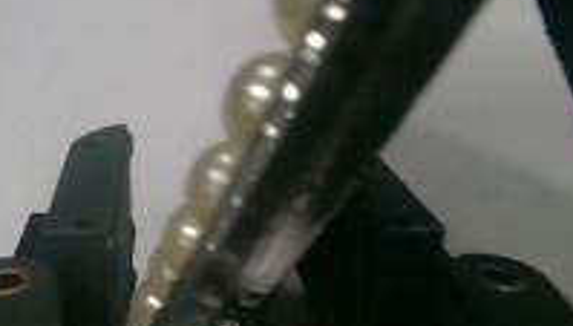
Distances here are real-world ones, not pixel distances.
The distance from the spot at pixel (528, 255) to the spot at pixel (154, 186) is 97 mm.
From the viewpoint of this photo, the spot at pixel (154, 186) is 181 mm away.
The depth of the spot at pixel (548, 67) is 206 mm.
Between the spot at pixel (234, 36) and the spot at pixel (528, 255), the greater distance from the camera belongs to the spot at pixel (234, 36).
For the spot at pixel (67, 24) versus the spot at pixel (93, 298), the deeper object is the spot at pixel (67, 24).
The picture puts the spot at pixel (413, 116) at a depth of 194 mm.
